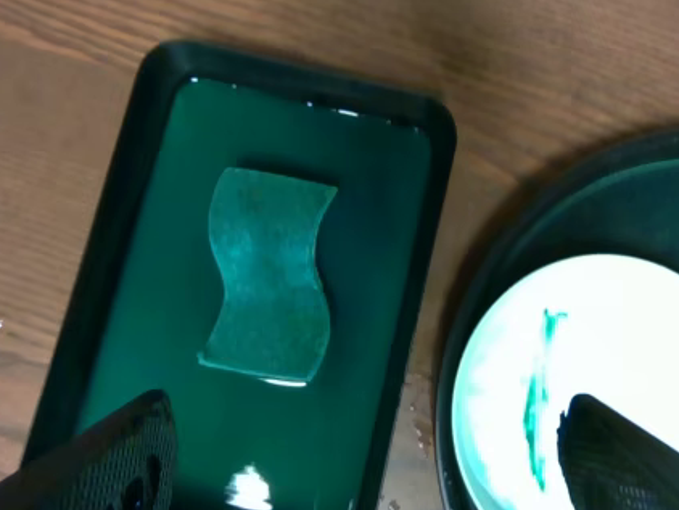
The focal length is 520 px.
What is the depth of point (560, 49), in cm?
35.0
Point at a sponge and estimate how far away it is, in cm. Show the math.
Position in the image: (267, 274)
Edge pixels: (261, 380), (275, 175)
Size in pixels = √((275 − 261)² + (380 − 175)²) = 205 px
Actual size ≈ 11.5 cm
Depth = focal length × actual size / size in pixels = 520 × 11.5 / 205 = 29.2 cm
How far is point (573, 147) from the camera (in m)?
0.341
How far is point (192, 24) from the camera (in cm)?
34.4
